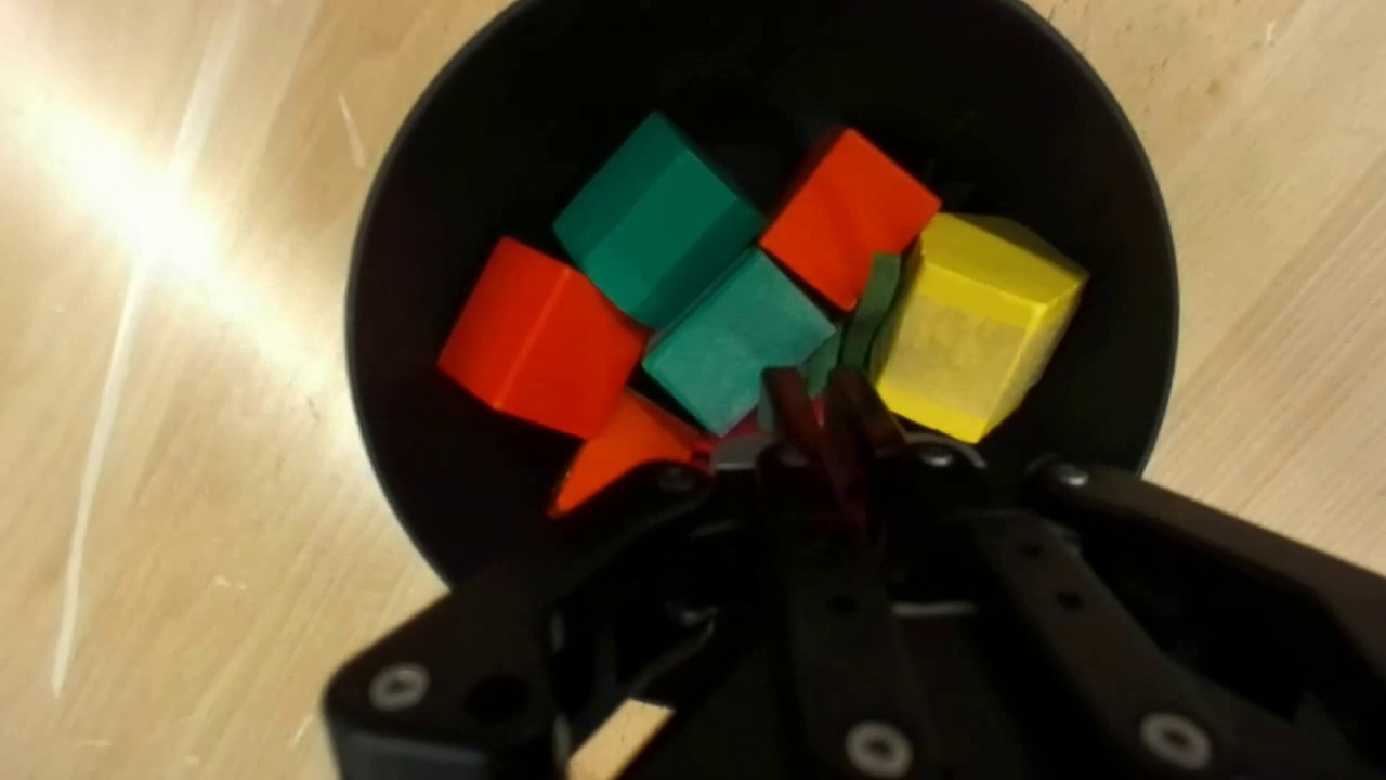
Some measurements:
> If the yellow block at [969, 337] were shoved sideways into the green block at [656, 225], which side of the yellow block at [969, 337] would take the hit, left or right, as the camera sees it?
left
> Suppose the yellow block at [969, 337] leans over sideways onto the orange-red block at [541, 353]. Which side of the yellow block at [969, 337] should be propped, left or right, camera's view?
left
